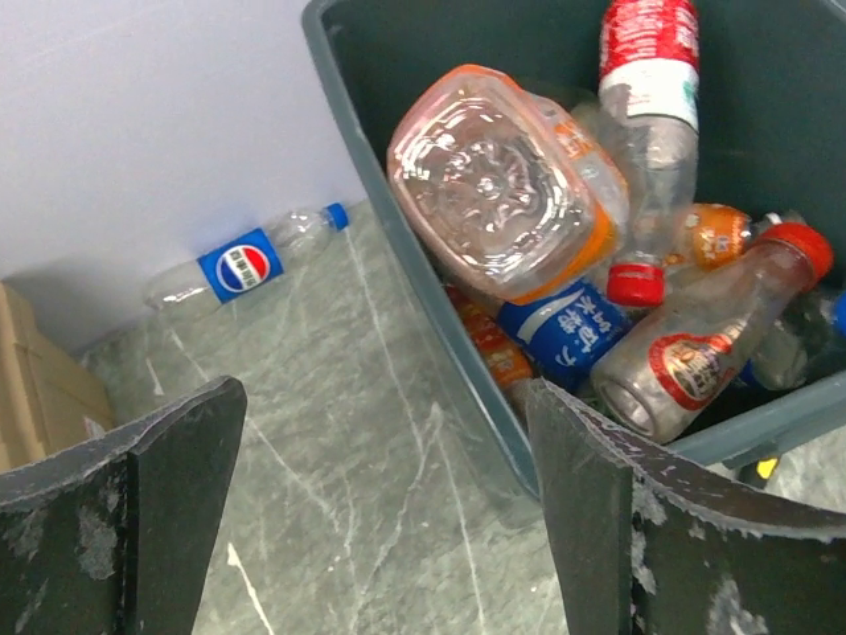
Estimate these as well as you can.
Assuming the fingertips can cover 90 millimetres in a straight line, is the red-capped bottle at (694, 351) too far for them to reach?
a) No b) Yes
b

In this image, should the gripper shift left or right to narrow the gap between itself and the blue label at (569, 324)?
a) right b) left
a

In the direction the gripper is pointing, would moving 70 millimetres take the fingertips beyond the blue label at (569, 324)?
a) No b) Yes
a

